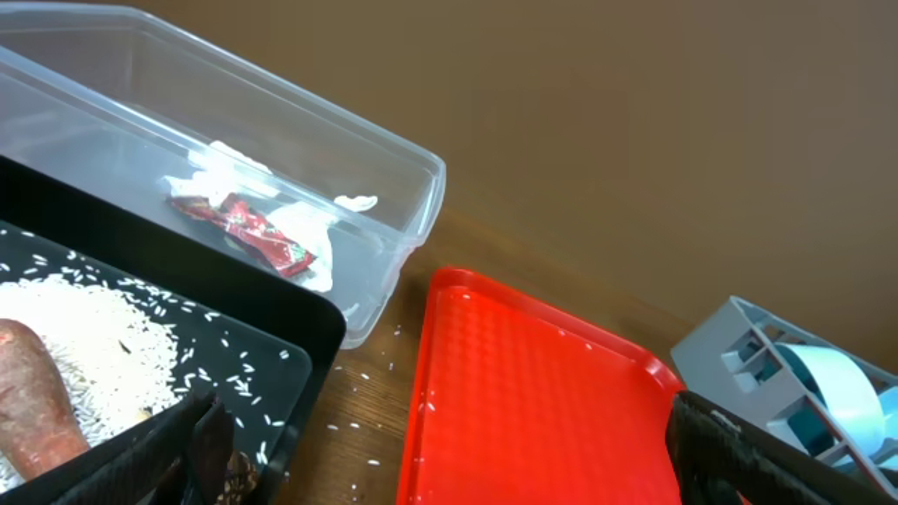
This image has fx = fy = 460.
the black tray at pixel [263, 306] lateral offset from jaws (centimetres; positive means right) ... -12
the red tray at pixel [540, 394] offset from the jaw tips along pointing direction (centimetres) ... 23
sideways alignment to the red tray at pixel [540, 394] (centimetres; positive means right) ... 8
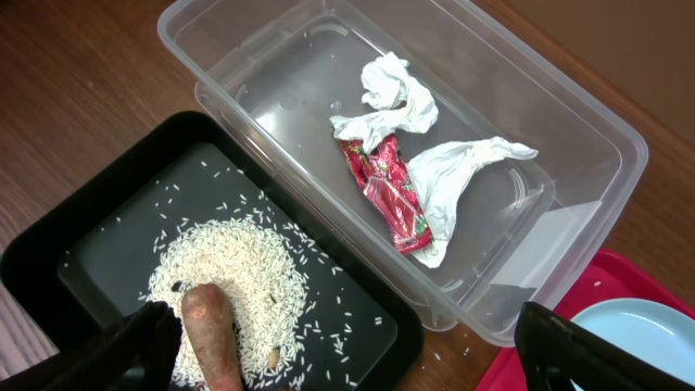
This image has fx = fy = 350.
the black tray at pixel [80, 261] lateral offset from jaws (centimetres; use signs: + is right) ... -22
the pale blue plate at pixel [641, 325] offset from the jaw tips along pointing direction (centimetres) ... 15
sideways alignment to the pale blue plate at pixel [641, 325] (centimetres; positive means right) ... 26
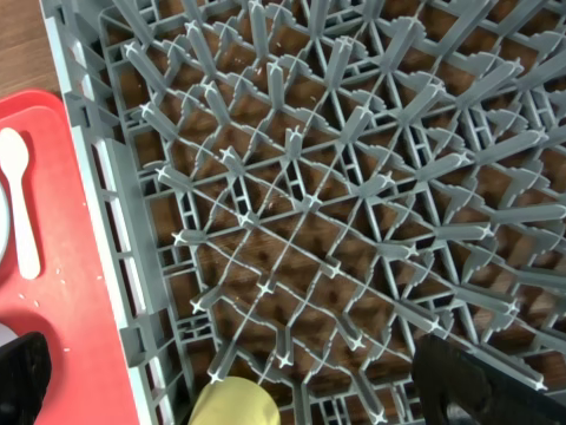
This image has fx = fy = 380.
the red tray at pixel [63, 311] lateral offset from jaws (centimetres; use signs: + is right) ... -17
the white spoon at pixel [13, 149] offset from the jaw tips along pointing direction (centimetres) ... 32
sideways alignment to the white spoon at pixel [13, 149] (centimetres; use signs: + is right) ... -23
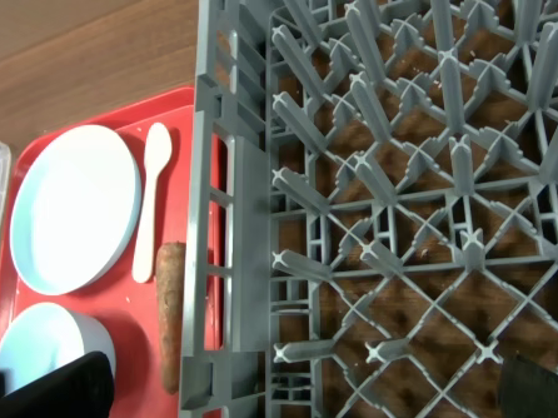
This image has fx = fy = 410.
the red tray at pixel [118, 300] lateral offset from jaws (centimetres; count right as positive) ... -18
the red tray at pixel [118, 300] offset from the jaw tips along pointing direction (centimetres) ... 25
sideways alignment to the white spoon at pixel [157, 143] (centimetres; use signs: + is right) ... -15
